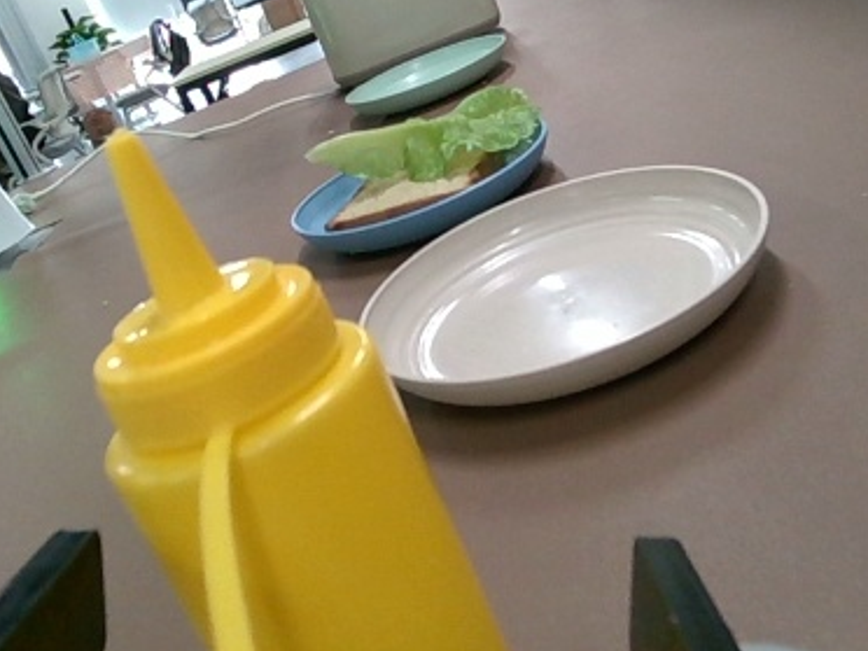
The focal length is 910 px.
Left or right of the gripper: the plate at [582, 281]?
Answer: right
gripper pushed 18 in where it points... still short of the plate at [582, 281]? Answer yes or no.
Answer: No.
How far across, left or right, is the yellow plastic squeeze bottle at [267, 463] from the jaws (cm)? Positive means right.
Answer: -1.3
